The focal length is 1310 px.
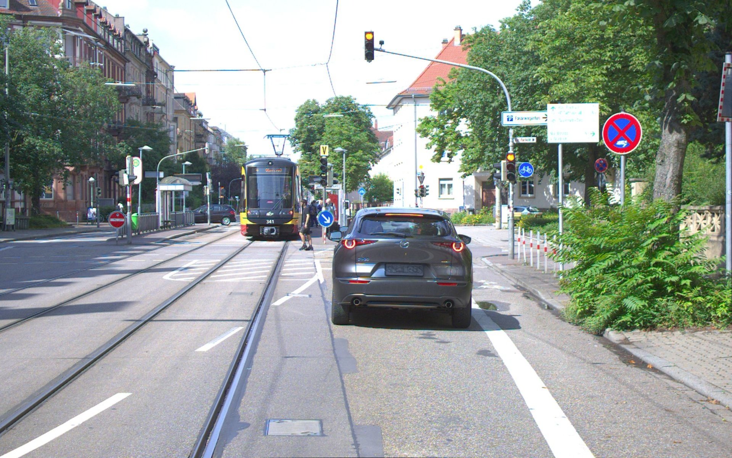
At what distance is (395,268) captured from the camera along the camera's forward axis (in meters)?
16.1

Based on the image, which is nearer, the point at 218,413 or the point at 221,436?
the point at 221,436

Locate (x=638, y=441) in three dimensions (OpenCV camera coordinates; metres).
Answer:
(1.88, 1.48, 8.95)

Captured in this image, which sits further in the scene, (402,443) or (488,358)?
(488,358)

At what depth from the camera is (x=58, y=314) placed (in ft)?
59.6

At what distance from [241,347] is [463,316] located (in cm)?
371

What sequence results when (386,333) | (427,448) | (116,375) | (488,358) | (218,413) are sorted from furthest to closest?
1. (386,333)
2. (488,358)
3. (116,375)
4. (218,413)
5. (427,448)

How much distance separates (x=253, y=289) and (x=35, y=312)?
5471 millimetres

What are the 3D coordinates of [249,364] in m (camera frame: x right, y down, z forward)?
(-1.13, 1.38, 12.93)

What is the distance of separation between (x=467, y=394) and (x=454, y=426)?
151 centimetres

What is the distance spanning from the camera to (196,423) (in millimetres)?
9084

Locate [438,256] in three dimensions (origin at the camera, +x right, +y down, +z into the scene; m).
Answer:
(0.92, 0.39, 16.01)

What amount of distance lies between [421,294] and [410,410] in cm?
604

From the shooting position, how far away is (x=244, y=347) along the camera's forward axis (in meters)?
14.0

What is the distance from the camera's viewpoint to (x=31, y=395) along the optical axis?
10412mm

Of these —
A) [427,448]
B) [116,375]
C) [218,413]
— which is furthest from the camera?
[116,375]

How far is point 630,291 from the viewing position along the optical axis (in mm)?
16353

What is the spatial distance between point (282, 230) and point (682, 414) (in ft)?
144

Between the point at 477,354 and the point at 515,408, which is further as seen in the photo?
the point at 477,354

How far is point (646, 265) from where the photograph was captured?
16496mm

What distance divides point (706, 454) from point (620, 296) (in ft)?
26.1

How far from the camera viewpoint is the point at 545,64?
2183 inches

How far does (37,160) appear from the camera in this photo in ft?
251
